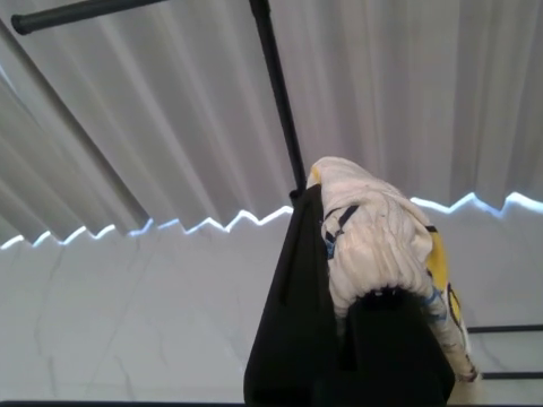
pixel [37, 174] distance to camera ... 1.61 metres.
pixel [539, 165] distance to camera ... 1.28 metres.
pixel [16, 269] distance to camera ... 1.91 metres.
pixel [54, 217] distance to camera ... 1.83 metres.
pixel [117, 389] distance to camera ... 1.36 metres.
pixel [535, 285] distance to camera ... 1.20 metres.
distance pixel [539, 165] to pixel [54, 217] ... 2.10 metres.
